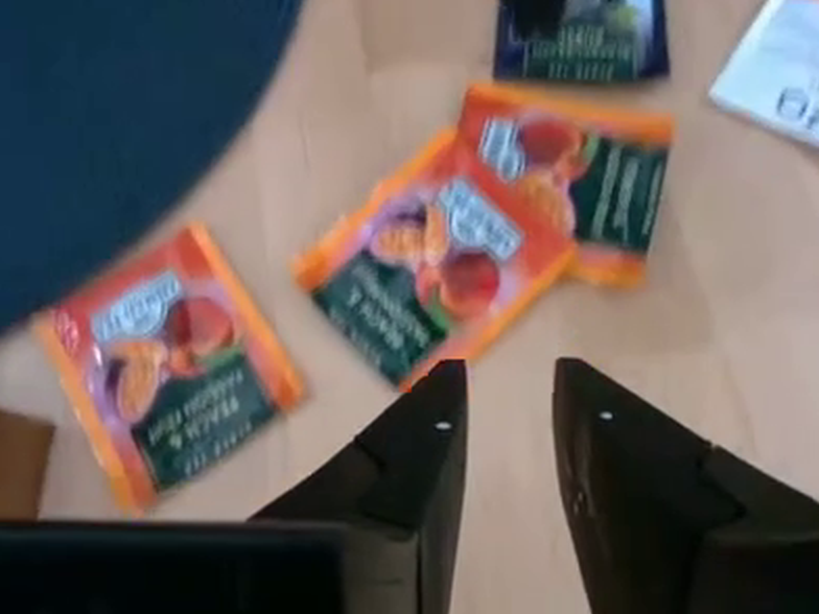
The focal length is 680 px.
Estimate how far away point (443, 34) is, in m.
0.27
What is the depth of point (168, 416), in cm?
21.4
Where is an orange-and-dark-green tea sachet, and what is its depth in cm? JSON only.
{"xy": [429, 268], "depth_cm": 22.8}
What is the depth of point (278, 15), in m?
0.27
